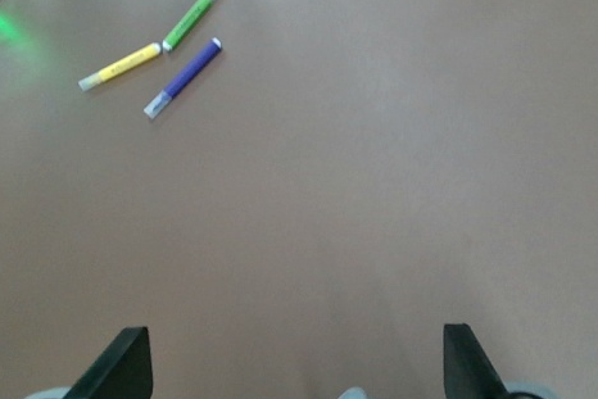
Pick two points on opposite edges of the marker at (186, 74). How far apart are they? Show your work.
Physical size ≈ 13.3 cm
Endpoints: (146, 114), (220, 41)
Size in pixels = √((220 − 146)² + (114 − 41)²) = 104 px
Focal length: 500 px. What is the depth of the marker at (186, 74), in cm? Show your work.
Distance = focal length × physical size ÷ size in pixels = 500 × 13.3 ÷ 104 = 63.9 cm
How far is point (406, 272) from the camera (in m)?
0.395
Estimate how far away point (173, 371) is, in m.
0.416
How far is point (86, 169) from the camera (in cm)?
61.1
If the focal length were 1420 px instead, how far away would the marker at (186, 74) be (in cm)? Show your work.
Distance = focal length × physical size ÷ size in pixels = 1420 × 13.3 ÷ 104 = 181.6 cm
